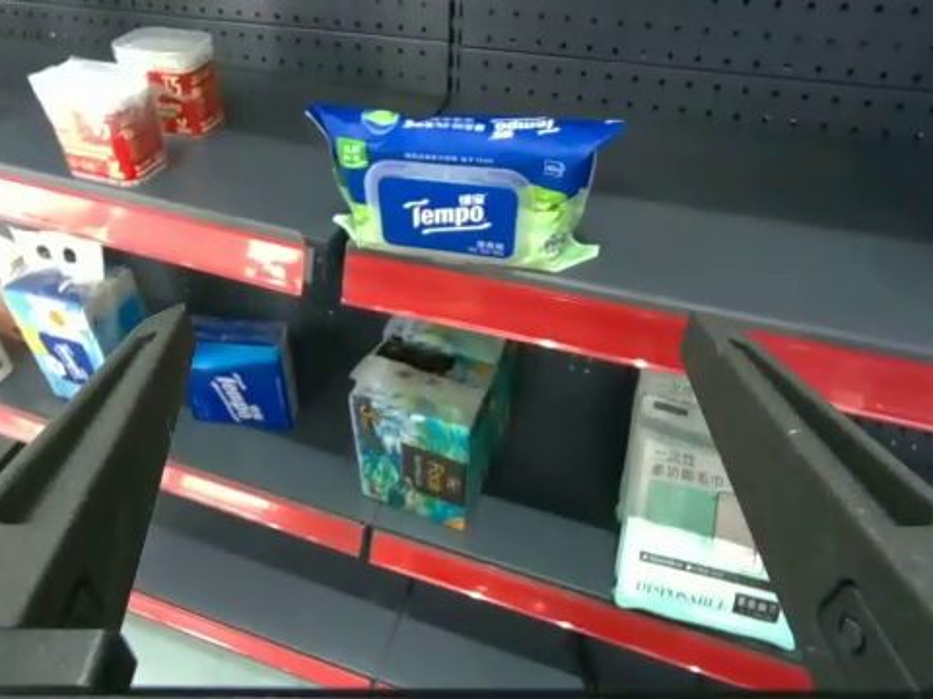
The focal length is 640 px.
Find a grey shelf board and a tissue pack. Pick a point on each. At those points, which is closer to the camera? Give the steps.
Grey shelf board: pixel (245, 181), depth ≈ 54.0 cm
Tissue pack: pixel (241, 385), depth ≈ 78.1 cm
Compare the depths: 54.0 < 78.1
Closer: grey shelf board
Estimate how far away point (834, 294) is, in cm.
43.4
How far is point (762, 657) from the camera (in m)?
0.636
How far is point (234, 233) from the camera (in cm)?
49.3
